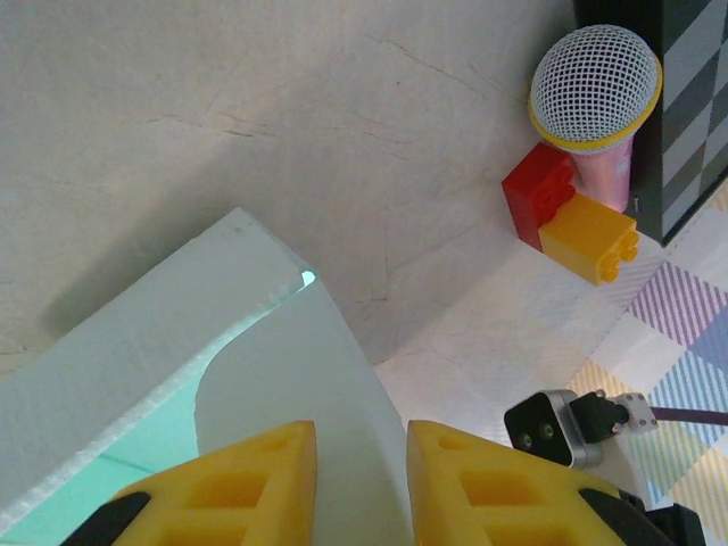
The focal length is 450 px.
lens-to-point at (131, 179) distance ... 13 cm.
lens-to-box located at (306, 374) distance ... 12 cm.
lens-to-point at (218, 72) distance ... 13 cm.
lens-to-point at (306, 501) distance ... 8 cm.
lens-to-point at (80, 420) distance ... 13 cm.
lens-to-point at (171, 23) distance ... 11 cm.
